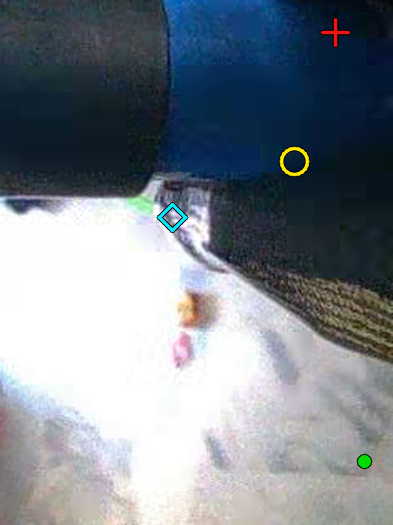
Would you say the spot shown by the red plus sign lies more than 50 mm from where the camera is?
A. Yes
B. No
A
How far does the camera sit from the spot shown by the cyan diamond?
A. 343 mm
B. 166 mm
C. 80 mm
C
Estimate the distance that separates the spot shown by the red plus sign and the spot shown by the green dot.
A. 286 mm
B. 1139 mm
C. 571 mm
B
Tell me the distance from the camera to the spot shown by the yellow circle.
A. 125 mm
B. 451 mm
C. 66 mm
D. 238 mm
C
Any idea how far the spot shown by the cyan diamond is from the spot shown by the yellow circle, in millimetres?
19 mm
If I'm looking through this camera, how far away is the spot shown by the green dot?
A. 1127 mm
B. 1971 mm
A
